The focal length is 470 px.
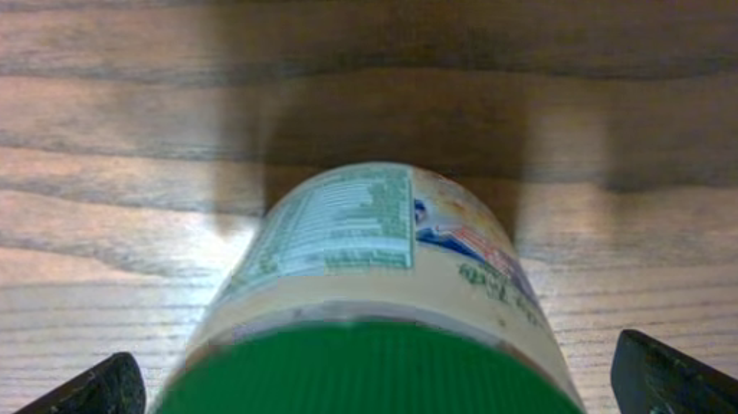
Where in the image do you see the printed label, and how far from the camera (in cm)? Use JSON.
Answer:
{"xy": [340, 229], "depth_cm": 7.4}

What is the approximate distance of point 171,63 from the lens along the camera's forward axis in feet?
0.35

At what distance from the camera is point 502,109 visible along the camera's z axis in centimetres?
10.6

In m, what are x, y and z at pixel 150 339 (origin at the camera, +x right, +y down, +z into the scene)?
(-0.066, 0.040, 0.139)

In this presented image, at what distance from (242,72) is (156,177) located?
1.42 inches

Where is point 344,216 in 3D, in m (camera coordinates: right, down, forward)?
(-0.004, 0.002, 0.079)

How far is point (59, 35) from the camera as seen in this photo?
105 mm

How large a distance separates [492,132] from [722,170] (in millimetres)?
54

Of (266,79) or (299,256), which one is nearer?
(299,256)

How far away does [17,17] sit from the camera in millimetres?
104

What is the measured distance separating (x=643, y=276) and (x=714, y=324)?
2.6 centimetres

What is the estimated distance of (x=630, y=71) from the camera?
0.330ft

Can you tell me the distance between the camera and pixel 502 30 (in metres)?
0.10

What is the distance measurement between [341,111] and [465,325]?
6.4cm

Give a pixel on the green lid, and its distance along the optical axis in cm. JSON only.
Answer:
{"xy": [370, 393], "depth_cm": 4.9}

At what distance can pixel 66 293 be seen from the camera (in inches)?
5.28

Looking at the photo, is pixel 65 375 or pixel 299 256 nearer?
pixel 299 256

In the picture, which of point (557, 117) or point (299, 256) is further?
point (557, 117)

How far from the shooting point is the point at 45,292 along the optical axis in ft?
0.44
